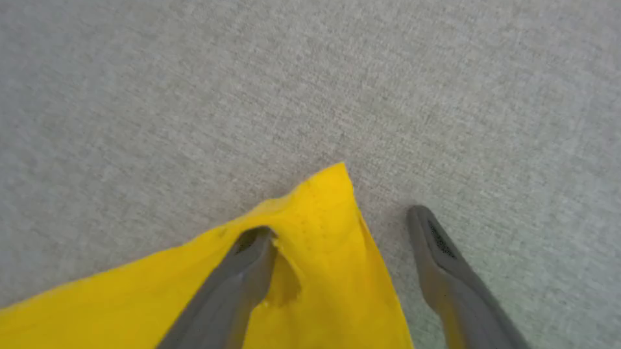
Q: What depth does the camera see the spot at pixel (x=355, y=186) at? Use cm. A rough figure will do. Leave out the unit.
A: 10
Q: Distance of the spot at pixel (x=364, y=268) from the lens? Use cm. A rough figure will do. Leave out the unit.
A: 9
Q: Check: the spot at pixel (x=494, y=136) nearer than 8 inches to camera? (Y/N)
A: Y
